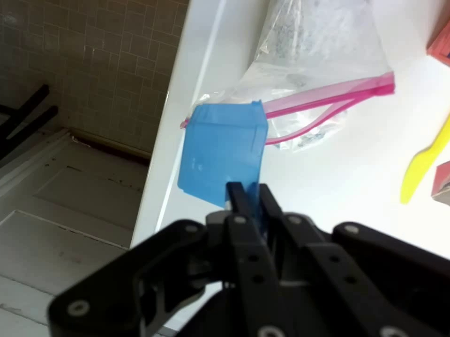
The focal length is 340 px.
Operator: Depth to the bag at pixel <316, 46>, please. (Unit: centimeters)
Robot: Approx. 37.1 centimeters.
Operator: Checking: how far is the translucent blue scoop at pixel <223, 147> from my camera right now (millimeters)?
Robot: Approx. 172 millimeters.
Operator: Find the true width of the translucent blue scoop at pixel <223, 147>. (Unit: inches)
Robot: Approx. 1.6 inches.
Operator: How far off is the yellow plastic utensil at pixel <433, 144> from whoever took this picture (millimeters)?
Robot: Approx. 427 millimeters.
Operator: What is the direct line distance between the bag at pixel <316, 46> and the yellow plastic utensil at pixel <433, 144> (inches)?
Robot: Approx. 8.0 inches.
